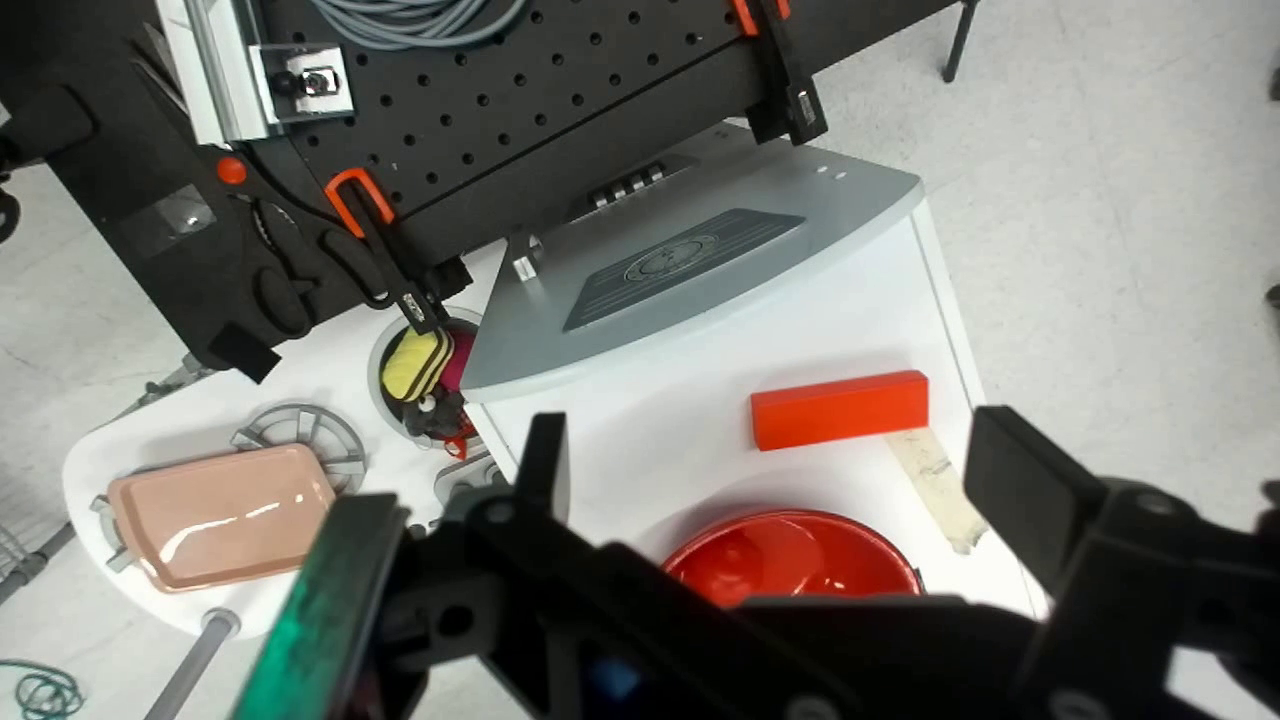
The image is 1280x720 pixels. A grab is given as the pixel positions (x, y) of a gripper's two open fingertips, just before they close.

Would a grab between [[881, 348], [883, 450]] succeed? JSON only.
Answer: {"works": true}

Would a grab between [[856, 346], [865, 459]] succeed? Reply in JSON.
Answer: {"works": false, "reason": "blocked"}

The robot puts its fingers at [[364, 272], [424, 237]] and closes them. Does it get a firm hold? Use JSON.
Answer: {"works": true}

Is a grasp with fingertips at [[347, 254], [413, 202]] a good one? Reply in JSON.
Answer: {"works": true}

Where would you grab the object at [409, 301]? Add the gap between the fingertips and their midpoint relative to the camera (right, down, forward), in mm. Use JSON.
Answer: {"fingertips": [[368, 264], [414, 238]], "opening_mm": 34, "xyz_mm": [-155, -68, 461]}

